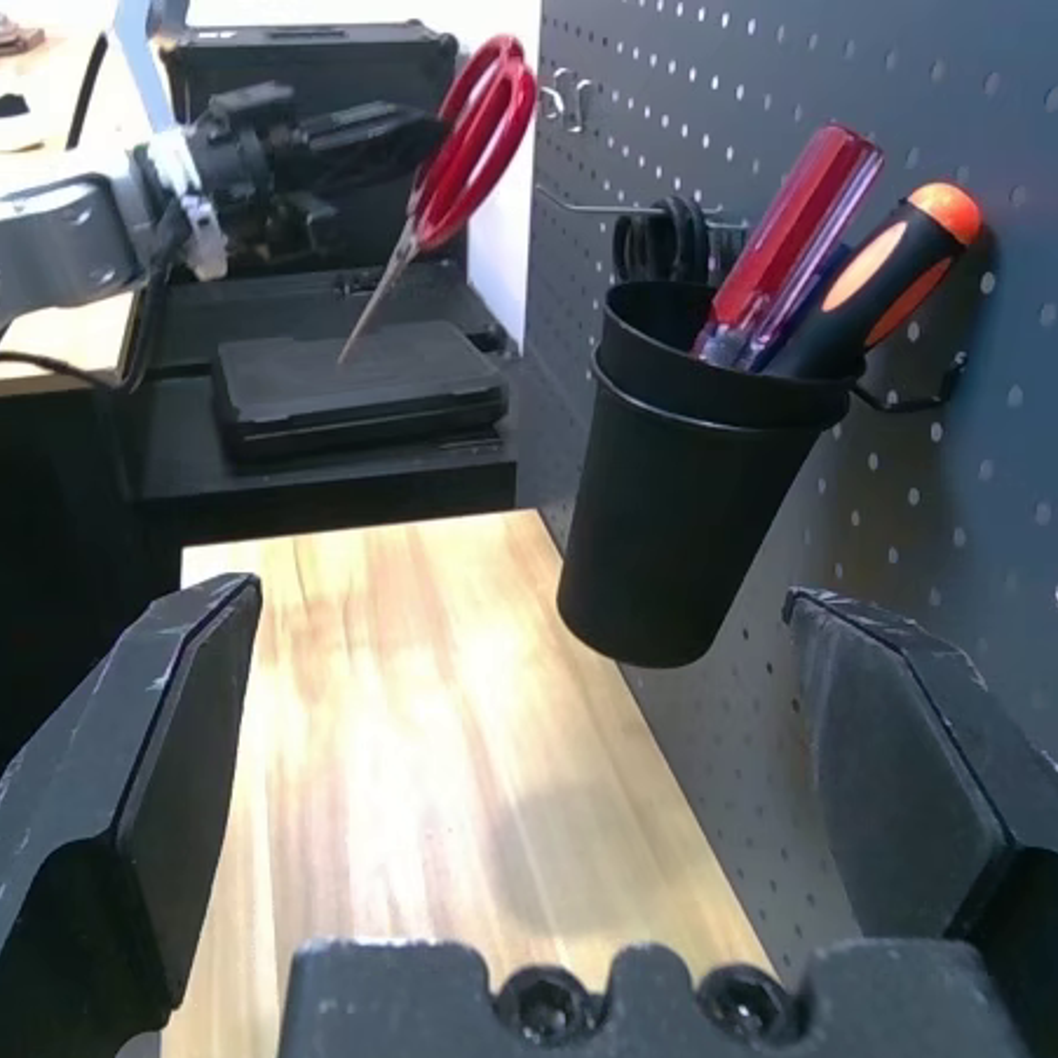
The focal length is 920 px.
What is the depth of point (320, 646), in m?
0.632
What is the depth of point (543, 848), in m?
0.502
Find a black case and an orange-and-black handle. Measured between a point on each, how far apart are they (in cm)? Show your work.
Black case: at (357, 390), depth ≈ 106.6 cm
Orange-and-black handle: at (899, 268), depth ≈ 25.9 cm
Gap across the image ≈ 25.6 cm
Depth gap = 106.6 - 25.9 = 80.7 cm
Straight-line distance = √(gap across the image² + depth gap²) = √(25.6² + 80.7²) = 84.7 cm
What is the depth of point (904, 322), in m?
0.273
